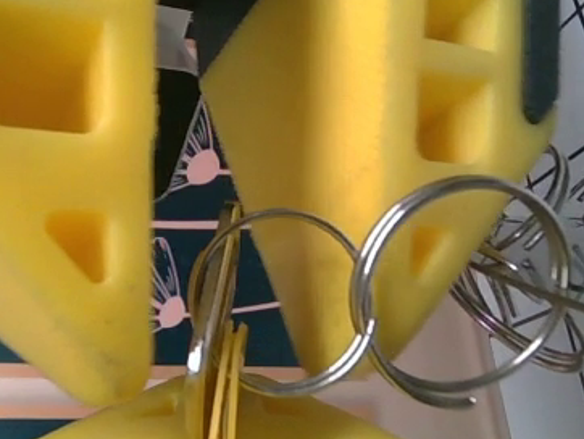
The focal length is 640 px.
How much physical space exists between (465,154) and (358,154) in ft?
0.04

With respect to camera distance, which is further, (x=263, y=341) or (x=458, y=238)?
(x=263, y=341)

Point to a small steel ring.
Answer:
(278,213)

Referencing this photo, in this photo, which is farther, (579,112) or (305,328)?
(579,112)

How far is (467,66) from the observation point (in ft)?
0.23

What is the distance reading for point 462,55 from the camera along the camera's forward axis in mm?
70

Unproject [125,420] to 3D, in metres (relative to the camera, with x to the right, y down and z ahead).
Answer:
(-0.020, 0.024, 0.077)

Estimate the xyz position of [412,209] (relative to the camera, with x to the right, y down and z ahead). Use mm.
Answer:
(12, -1, 66)

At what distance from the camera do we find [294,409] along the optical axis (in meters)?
0.08

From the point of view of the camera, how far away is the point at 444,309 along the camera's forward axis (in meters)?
0.64

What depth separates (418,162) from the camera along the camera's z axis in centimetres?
6.9

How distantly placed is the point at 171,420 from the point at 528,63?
0.06m

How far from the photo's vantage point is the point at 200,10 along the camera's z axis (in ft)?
0.40

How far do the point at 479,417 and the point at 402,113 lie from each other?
0.58 meters

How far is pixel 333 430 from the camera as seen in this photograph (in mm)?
77

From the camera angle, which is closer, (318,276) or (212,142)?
(318,276)

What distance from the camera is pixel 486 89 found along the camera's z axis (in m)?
0.07

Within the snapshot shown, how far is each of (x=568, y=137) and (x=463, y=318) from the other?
206 millimetres

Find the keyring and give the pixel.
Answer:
(471, 179)
